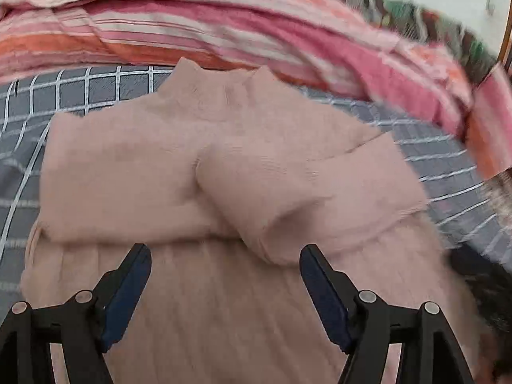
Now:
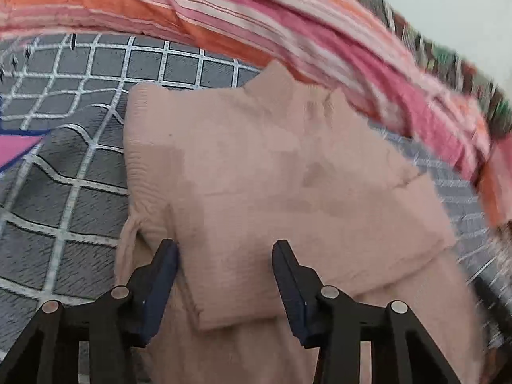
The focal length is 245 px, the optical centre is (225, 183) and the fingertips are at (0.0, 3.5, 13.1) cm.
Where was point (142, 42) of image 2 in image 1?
[68, 74]
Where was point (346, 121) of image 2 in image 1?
[273, 98]
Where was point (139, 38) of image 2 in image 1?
[67, 71]
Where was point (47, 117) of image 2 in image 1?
out of view
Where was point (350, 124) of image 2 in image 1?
[278, 99]
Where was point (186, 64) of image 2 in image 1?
[106, 84]
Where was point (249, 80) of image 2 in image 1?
[162, 83]
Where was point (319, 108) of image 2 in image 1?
[239, 91]
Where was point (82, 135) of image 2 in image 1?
[17, 167]
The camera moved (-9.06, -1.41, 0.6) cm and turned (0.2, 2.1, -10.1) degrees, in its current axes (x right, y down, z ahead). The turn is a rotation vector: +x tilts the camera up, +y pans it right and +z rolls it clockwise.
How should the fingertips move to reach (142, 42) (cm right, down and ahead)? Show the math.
In image 1: (68, 74)
Lens distortion: too large to triangulate
Depth ≈ 23.5 cm
Right of the camera ≈ -9.6 cm
Down from the camera ≈ -16.2 cm
From the fingertips = (right, down, depth) - fingertips = (-9.6, -16.2, 23.5) - (0.0, 3.5, 13.1) = (-9.6, -19.7, 10.4) cm
Would the fingertips close on that exact spot? no
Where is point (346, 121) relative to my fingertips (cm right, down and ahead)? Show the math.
In image 1: (273, 98)
Lens distortion: too large to triangulate
Depth ≈ 28.6 cm
Right of the camera ≈ 15.8 cm
Down from the camera ≈ -8.1 cm
From the fingertips = (right, down, depth) - fingertips = (15.8, -8.1, 28.6) - (0.0, 3.5, 13.1) = (15.8, -11.6, 15.5) cm
Would the fingertips close on that exact spot? no
